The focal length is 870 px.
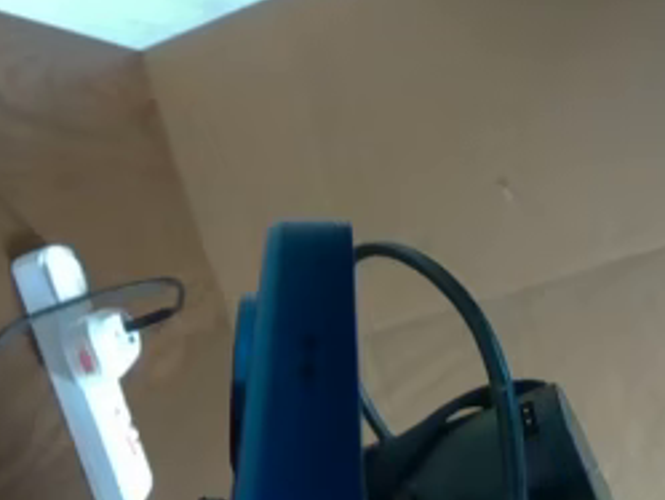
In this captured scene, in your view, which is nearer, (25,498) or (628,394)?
(25,498)

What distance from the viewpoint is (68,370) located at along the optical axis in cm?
62.3

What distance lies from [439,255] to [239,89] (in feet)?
0.996

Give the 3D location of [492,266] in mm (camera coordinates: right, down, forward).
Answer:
(174, 17, 961)

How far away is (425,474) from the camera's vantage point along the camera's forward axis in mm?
276

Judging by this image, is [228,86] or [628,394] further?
[228,86]

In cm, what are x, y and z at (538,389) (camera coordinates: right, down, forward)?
(6.4, 4.3, 27.6)

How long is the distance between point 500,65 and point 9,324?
585mm

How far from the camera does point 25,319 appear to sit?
2.029 feet

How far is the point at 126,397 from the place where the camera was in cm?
74.8

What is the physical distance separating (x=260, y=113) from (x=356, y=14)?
0.517 ft

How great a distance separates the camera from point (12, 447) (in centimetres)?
56.6

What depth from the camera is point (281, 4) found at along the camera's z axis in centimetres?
99.7

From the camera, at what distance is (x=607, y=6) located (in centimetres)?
91.1

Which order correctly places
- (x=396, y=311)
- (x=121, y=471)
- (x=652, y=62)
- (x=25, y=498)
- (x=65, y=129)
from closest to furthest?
(x=25, y=498) < (x=121, y=471) < (x=65, y=129) < (x=652, y=62) < (x=396, y=311)

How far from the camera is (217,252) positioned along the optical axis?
103.6 cm

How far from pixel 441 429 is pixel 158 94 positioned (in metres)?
0.828

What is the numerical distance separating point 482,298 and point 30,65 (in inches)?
20.70

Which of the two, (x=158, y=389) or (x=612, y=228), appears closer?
(x=158, y=389)

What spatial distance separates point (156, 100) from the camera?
3.426 ft

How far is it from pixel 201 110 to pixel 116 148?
16.6cm

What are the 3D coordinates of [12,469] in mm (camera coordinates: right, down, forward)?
(-210, 143, 559)

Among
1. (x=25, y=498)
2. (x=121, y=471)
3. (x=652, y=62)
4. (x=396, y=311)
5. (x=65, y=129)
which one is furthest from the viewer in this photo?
(x=396, y=311)
